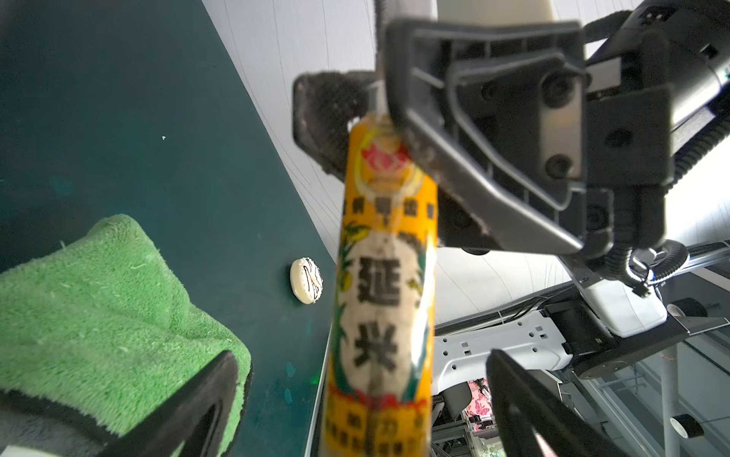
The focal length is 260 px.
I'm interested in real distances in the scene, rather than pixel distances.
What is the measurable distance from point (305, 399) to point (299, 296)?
0.415 ft

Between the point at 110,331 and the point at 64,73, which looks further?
the point at 64,73

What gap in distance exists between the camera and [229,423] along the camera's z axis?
0.535 feet

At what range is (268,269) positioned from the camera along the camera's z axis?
1.177 feet

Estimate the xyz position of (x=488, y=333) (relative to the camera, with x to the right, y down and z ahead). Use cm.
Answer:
(20.0, 16.3, 40.2)

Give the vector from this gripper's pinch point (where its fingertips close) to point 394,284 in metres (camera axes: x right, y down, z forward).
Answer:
(0.007, -0.038, -0.038)

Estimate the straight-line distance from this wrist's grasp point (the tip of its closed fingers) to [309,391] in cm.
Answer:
31.5

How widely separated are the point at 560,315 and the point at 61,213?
1.815 ft

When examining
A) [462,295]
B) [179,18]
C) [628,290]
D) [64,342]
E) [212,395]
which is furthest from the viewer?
[462,295]

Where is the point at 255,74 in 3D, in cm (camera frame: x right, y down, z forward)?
(-21.2, -27.5, 50.8)

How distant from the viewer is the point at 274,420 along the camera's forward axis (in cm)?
27.4

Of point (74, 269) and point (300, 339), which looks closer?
point (74, 269)

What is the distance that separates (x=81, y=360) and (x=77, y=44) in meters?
0.25

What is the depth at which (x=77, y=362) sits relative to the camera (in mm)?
107

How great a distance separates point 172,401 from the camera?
0.231 ft

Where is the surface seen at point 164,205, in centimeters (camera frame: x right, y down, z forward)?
(-18.3, -1.4, 23.7)

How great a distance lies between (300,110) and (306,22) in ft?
1.75

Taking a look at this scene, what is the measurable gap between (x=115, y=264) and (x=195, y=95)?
0.27m

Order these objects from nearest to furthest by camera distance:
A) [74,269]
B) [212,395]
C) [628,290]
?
[212,395] < [74,269] < [628,290]

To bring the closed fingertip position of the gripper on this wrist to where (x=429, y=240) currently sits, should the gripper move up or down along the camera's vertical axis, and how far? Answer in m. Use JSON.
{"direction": "up", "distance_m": 0.047}

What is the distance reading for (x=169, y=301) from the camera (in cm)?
17.2

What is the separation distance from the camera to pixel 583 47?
68 mm

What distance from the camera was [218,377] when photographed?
0.08m

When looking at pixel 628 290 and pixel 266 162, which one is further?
pixel 266 162

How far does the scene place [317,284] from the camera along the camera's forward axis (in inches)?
16.55

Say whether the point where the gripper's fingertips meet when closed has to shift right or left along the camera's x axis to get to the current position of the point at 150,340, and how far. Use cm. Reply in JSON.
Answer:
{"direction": "left", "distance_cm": 11.6}

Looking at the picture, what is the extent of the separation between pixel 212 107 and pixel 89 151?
19.8 cm
